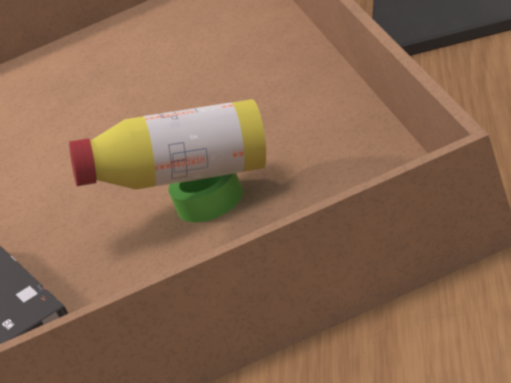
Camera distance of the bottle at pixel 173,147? 0.880 metres.
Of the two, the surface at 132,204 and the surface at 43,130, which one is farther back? The surface at 43,130.
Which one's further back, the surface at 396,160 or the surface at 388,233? The surface at 396,160.
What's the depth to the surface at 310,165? 0.930 metres.
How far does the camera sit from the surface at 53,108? 1.156 metres.
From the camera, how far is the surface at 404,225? 0.759 metres.
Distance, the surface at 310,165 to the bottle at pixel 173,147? 0.104 metres.
